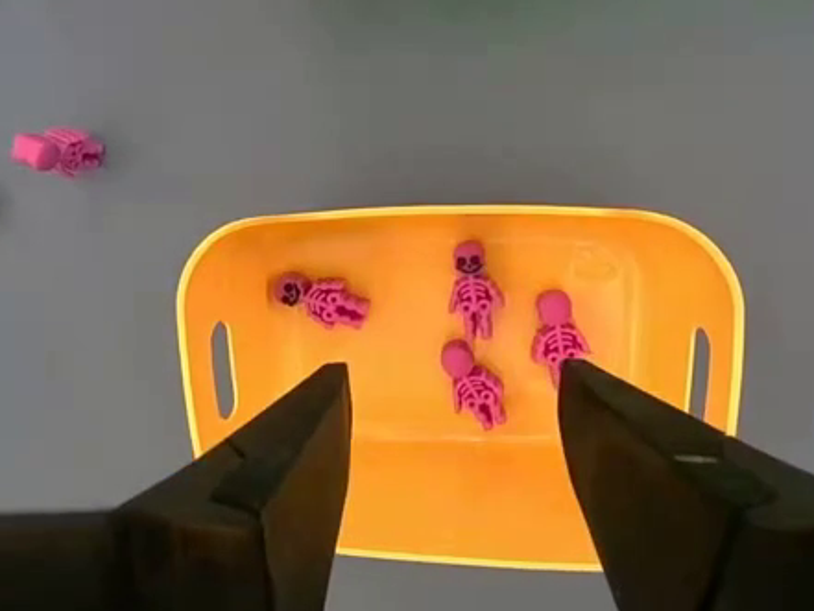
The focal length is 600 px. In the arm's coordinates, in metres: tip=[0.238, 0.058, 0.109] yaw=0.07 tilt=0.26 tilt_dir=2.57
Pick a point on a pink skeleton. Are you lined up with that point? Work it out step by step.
Pink skeleton: pixel (478, 298)
Where the gripper would land: (486, 294)
Error right in the image: about -0.002 m
Error up in the image: about -0.002 m
Image right, in the arm's axes = (cos(yaw), sin(yaw)) = (cos(0.07), sin(0.07)) = (0.998, 0.070)
Image up, in the arm's axes = (-sin(yaw), cos(yaw)) = (-0.070, 0.998)
Move = error right * image right + error up * image up = -0.002 * (0.998, 0.070) + (-0.002) * (-0.070, 0.998) = (-0.002, -0.002) m
Goal = tip + move = (0.238, 0.058) + (-0.002, -0.002) = (0.236, 0.056) m
Distance to move = sqrt((-0.002)^2 + (-0.002)^2) = 0.003 m
Lined up (within 0.02 m)? 0.003 < 0.02, so yes
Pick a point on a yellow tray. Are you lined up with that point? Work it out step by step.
Yellow tray: pixel (462, 499)
Where the gripper would land: (486, 294)
Error right in the image: about -0.004 m
Error up in the image: about -0.068 m
Image right, in the arm's axes = (cos(yaw), sin(yaw)) = (cos(0.07), sin(0.07)) = (0.998, 0.070)
Image up, in the arm's axes = (-sin(yaw), cos(yaw)) = (-0.070, 0.998)
Move = error right * image right + error up * image up = -0.004 * (0.998, 0.070) + (-0.068) * (-0.070, 0.998) = (0.001, -0.068) m
Goal = tip + move = (0.238, 0.058) + (0.001, -0.068) = (0.239, -0.010) m
Distance to move = sqrt(0.001^2 + (-0.068)^2) = 0.068 m
Lined up (within 0.02 m)? 0.068 >= 0.02, so no
